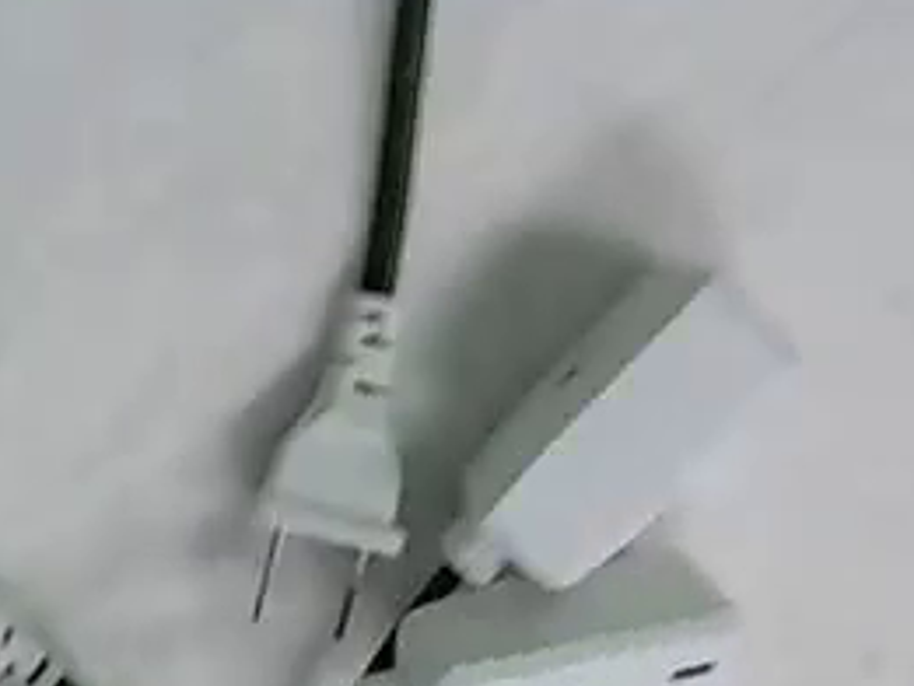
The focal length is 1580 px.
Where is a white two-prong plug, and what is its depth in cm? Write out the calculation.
Pixel: (334, 477)
Endpoints: (277, 455), (396, 466)
Apparent size = √((396 − 277)² + (466 − 455)²) = 120 px
Physical size ≈ 1.8 cm
Depth = focal length × physical size ÷ apparent size = 1580 × 1.8 ÷ 120 = 23.7 cm
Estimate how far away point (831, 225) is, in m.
0.243
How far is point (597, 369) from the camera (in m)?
0.229
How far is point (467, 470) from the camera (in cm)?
24.2
